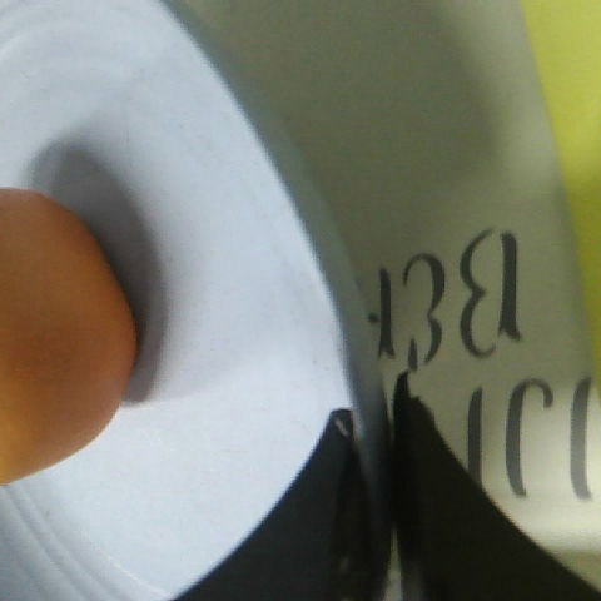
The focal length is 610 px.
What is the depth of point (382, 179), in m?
0.172
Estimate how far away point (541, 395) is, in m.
0.153
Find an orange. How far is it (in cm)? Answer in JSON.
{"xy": [31, 338], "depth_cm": 13.9}
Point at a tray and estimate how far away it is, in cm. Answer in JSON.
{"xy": [472, 152], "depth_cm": 15.4}
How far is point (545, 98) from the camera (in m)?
0.139
